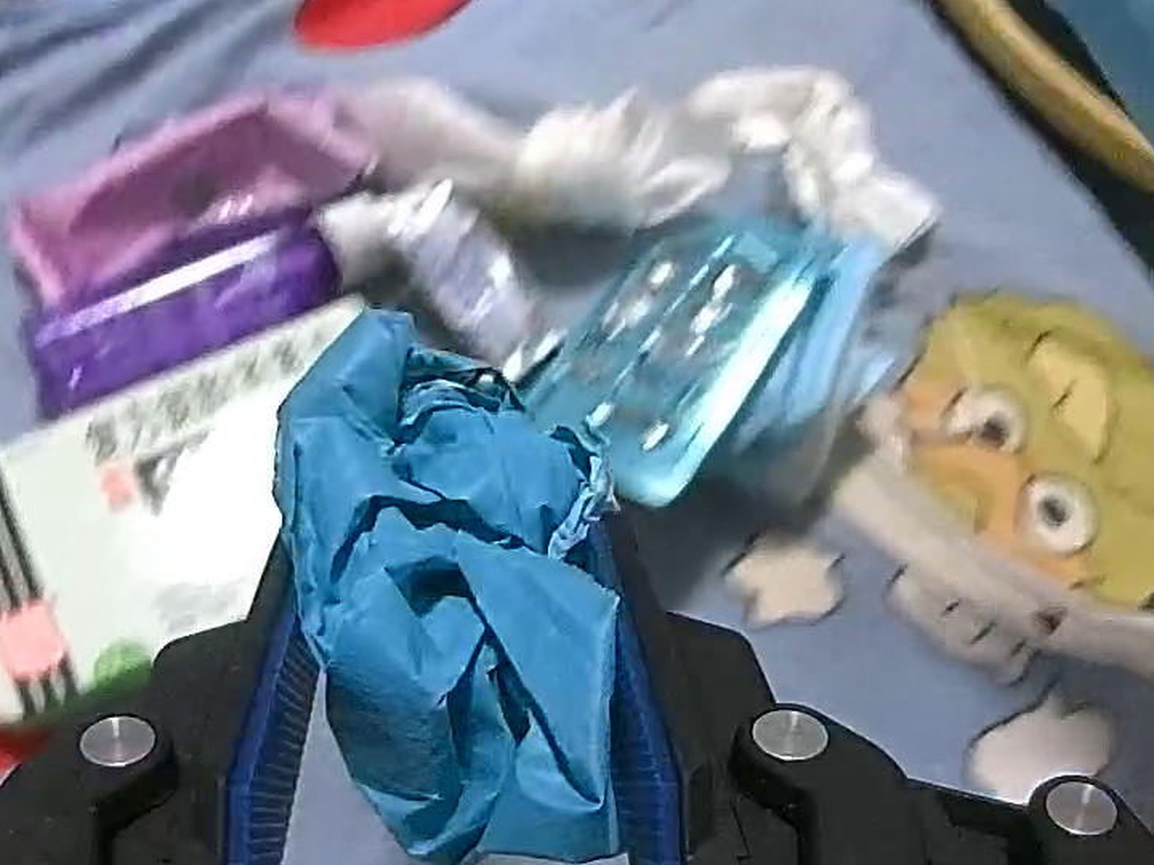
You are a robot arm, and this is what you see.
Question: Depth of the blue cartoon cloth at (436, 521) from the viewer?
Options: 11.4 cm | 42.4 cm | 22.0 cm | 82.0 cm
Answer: 11.4 cm

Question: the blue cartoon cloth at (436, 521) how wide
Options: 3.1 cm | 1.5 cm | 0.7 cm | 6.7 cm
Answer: 3.1 cm

